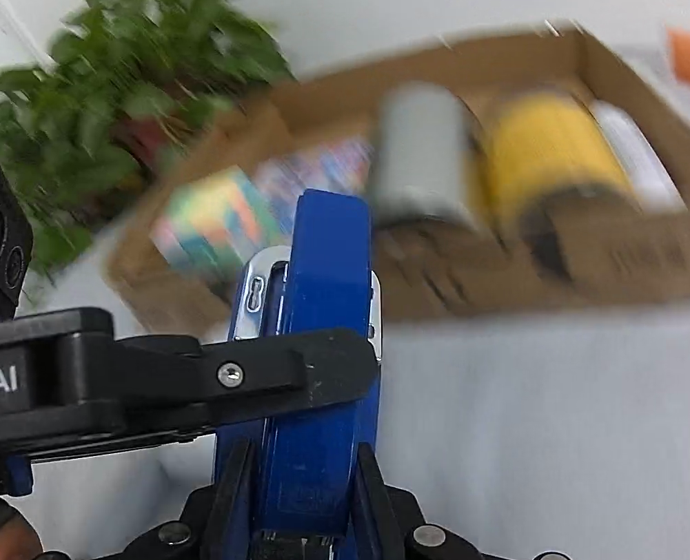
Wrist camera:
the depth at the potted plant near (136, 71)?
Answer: 48.0cm
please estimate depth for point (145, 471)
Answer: 20.8cm
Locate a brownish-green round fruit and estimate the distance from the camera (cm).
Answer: not visible
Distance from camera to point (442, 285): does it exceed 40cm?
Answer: no
